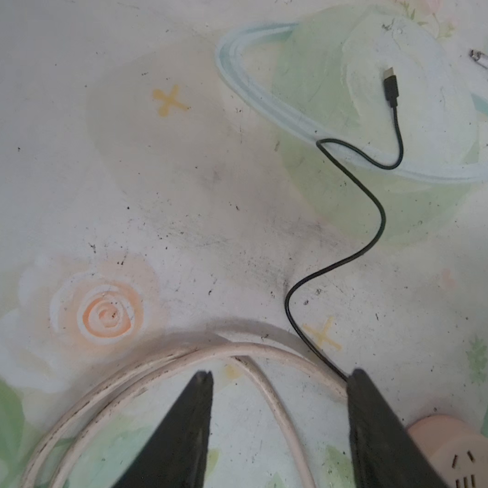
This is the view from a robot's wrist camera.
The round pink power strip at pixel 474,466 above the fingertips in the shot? No
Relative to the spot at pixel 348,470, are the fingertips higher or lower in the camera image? Higher
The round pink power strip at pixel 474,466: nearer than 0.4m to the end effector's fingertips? Yes
